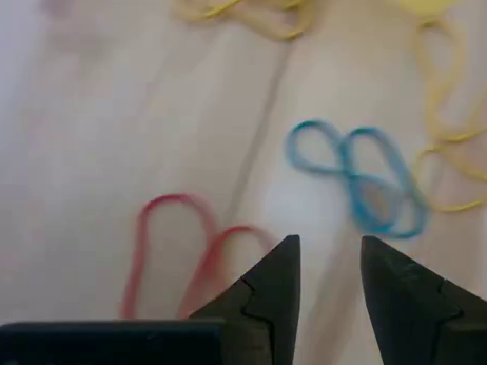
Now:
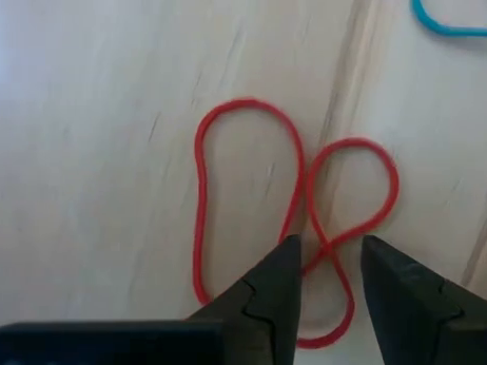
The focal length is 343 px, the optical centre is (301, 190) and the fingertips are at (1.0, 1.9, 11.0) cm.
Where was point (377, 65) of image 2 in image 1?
[265, 181]
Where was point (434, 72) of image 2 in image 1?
[299, 189]
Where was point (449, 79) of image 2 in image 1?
[308, 195]
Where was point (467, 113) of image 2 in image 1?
[318, 216]
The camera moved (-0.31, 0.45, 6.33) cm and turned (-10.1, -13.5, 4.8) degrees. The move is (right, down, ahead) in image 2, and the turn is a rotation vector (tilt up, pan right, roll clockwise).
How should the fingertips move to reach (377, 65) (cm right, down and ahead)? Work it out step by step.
Match in image 1: (265, 181)
Lens distortion: small
Corrected for the turn = (265, 181) rotated by (10.1, 13.5, -4.8) degrees = (343, 119)
Shift in y = 119 - 65 = 54 px
Pixels from centre = 119 - 190 = -71 px
Depth = (focal length · move down - pixels from centre · move ahead) / shift = (343 · 0.45 - (-71) · 6.33) / 54 = (154.35 - (-449.43)) / 54 = 603.78 / 54 = 11.2 cm
Right of the camera = (x - centre x) · depth / focal length = (377 - 301) · 11.2 / 343 = 2.5 cm
Down from the camera = (y - centre y) · depth / focal length = (65 - 190) · 11.2 / 343 = -4.1 cm
From the fingertips = (right, down, depth) - fingertips = (2.5, -4.1, 11.2) - (1.0, 1.9, 11.0) = (1.5, -6.0, 0.2) cm
Between the fingers? no
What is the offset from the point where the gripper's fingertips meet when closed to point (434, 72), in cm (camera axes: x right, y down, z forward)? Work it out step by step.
Match in image 1: (299, 189)
Lens distortion: small
Corrected for the turn = (299, 189) rotated by (10.1, 13.5, -4.8) degrees = (379, 123)
Shift in x = 379 - 434 = -55 px
Pixels from centre = 379 - 301 = 78 px
Depth = (focal length · move right - pixels from centre · move ahead) / shift = (343 · (-0.31) - 78 · 6.33) / (-55) = (-106.33 - 493.74) / (-55) = -600.07 / (-55) = 10.9 cm
Right of the camera = (x - centre x) · depth / focal length = (434 - 301) · 10.9 / 343 = 4.2 cm
Down from the camera = (y - centre y) · depth / focal length = (72 - 190) · 10.9 / 343 = -3.7 cm
From the fingertips = (right, down, depth) - fingertips = (4.2, -3.7, 10.9) - (1.0, 1.9, 11.0) = (3.2, -5.6, -0.1) cm
Between the fingers? no
